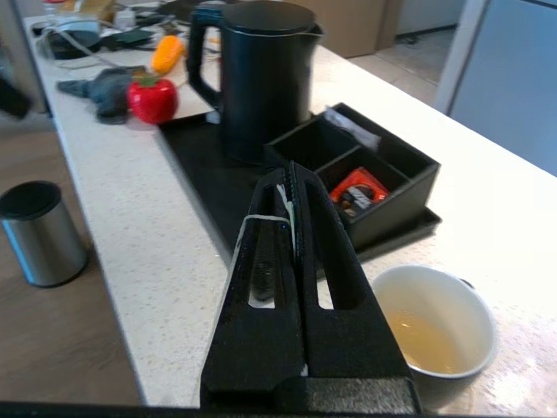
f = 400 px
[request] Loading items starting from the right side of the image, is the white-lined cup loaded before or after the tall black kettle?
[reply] before
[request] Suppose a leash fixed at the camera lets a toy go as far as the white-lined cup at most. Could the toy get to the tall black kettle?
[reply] no
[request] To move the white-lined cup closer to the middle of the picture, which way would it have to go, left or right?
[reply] left
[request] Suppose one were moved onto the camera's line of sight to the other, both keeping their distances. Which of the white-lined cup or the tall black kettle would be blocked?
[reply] the tall black kettle
